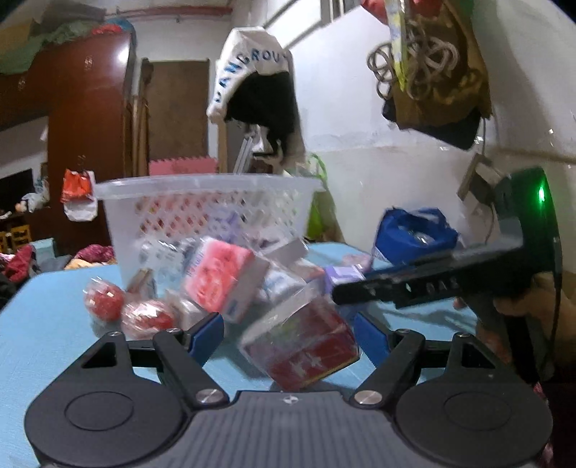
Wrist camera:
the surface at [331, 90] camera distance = 104 cm
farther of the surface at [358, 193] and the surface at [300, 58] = the surface at [300, 58]
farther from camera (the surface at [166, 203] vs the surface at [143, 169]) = the surface at [143, 169]
